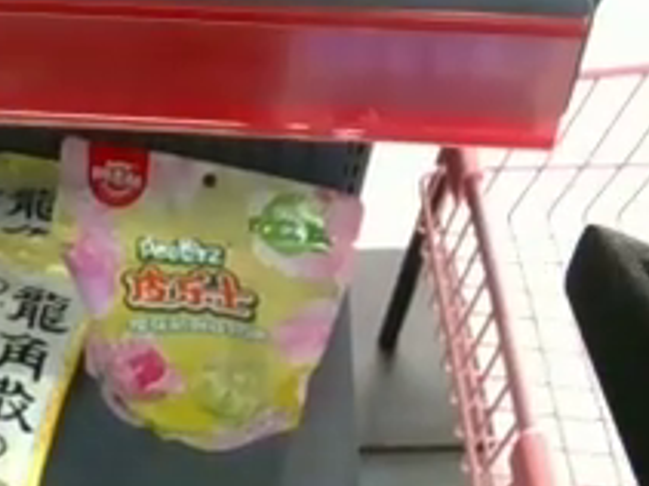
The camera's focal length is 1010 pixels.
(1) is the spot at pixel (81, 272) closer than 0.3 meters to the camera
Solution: no
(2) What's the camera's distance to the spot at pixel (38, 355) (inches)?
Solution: 26.0 inches
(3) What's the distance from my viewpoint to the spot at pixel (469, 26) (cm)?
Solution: 30.9 centimeters
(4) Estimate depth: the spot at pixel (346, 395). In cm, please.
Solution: 70.1 centimeters
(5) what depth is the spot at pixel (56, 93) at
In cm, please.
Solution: 30.3 centimeters
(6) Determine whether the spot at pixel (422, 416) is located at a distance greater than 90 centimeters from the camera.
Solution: yes
